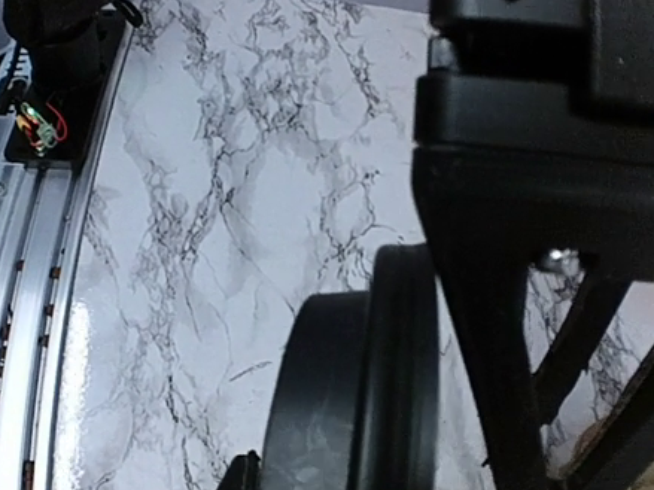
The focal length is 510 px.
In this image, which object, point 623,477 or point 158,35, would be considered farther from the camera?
point 158,35

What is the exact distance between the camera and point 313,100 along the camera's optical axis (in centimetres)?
44.7

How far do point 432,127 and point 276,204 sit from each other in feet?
1.08

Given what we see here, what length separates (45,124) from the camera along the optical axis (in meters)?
0.34

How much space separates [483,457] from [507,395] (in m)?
0.28

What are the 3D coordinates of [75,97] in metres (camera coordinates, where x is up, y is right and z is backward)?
(0.123, -0.212, -0.384)

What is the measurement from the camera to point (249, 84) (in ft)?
1.45

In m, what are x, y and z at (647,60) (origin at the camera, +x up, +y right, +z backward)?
(0.021, 0.038, -0.049)

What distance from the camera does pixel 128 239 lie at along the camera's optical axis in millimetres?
345

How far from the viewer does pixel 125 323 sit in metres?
0.32

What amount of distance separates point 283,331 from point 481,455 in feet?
0.52

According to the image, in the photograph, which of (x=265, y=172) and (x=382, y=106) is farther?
(x=382, y=106)

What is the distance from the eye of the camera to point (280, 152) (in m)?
0.41

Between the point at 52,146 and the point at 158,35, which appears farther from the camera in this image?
the point at 158,35

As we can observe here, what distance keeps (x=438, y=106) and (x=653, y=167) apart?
29 mm

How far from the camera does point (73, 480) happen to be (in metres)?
0.26

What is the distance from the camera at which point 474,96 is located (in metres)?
0.06

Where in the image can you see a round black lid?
(359, 429)
